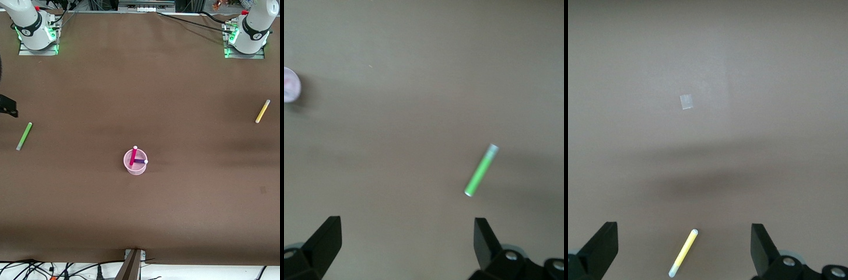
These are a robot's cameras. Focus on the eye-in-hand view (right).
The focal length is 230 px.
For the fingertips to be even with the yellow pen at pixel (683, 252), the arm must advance 0.35 m.
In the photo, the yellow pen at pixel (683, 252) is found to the left of the gripper.
